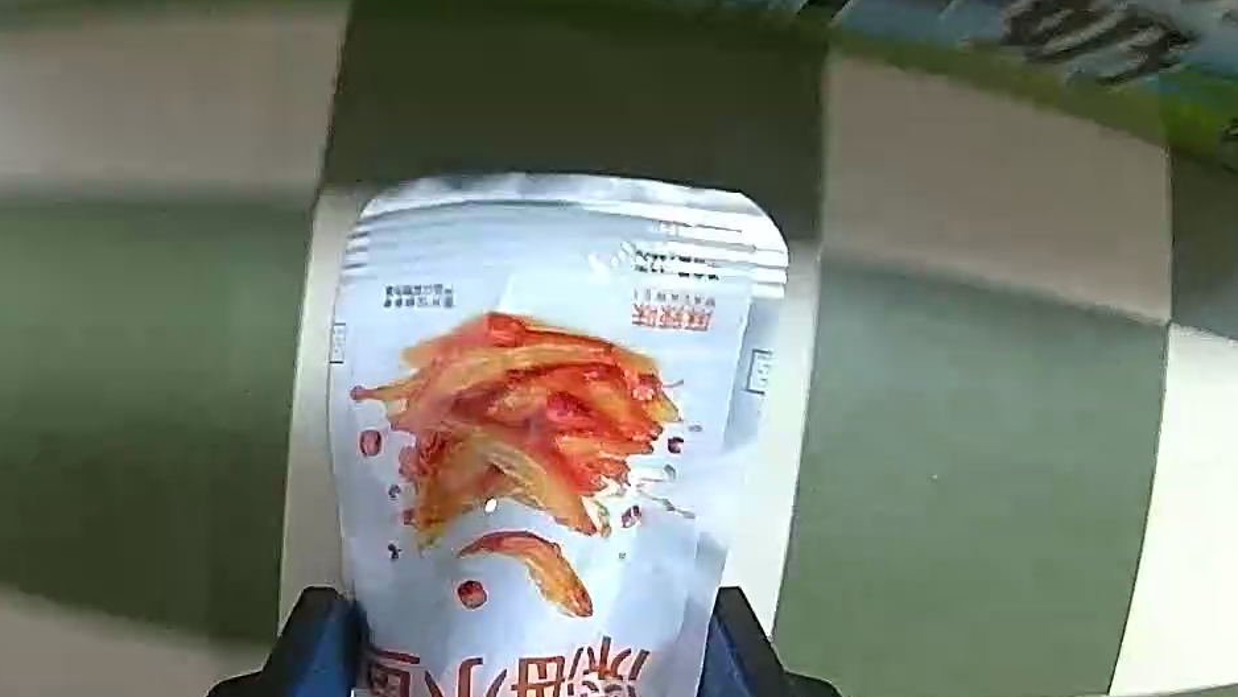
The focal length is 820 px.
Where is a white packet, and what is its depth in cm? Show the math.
Location: (551, 357)
Endpoints: (341, 530), (718, 580)
Span in the image = √((718 − 341)² + (580 − 530)²) = 380 px
Actual span ≈ 5.0 cm
Distance from the camera = focal length × actual span ÷ span in the image = 820 × 5.0 ÷ 380 = 10.8 cm
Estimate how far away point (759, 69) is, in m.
0.11
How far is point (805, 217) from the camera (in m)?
0.11
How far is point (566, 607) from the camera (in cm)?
10.0
